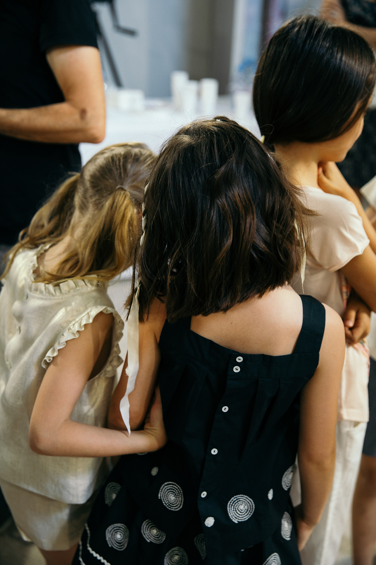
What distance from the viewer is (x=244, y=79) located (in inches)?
113

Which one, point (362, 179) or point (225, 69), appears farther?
point (225, 69)

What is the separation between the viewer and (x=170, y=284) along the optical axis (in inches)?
24.5

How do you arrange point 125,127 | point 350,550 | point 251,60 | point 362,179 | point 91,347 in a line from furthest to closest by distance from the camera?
point 251,60 → point 125,127 → point 362,179 → point 350,550 → point 91,347

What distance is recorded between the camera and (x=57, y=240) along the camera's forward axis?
948 mm

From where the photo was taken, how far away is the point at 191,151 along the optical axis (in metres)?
0.58

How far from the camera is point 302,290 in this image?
0.84 metres

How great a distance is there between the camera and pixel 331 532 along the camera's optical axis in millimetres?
968

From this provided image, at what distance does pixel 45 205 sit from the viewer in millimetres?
1047

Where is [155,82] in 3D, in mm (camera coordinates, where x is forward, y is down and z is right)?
(3768, -1733, -286)

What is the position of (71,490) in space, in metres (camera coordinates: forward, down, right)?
(0.89, 0.42, -0.24)

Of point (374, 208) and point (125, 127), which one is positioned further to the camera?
point (125, 127)

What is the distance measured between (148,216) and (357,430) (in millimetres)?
628

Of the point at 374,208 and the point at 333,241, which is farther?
the point at 374,208

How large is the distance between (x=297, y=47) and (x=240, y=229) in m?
0.41

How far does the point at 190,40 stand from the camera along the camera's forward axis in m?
3.78

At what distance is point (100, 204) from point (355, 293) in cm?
55

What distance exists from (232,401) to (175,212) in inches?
12.3

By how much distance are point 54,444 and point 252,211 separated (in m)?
0.50

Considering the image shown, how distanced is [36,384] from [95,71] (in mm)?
837

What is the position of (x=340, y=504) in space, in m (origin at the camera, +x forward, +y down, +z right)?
(0.95, 0.49, 0.33)

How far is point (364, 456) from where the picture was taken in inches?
45.6

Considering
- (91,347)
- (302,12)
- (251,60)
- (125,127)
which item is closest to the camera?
(91,347)
